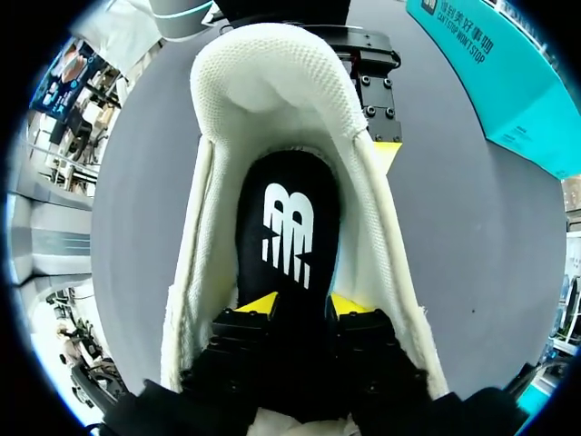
Compared with the spot at (292, 203), the spot at (408, 227) is farther from the lens by 1.1 inches.
The actual distance between the spot at (458, 264) and the spot at (454, 281) is close to 0.6 inches.
The spot at (458, 264) sits 4.8 inches from the camera.
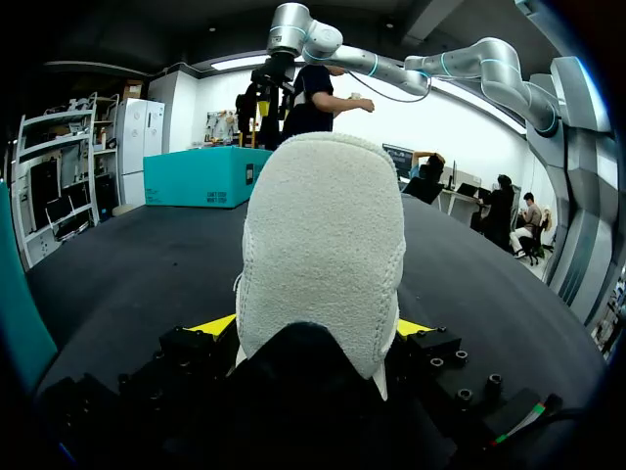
Compared with the shoe @ (323, 246), the shoebox @ (201, 176) is farther from the lens by 13.4 inches.
The actual distance between the shoebox @ (201, 176) and the shoe @ (323, 246) is close to 17.7 inches.
The spot at (368, 113) sits 103.4 inches from the camera.
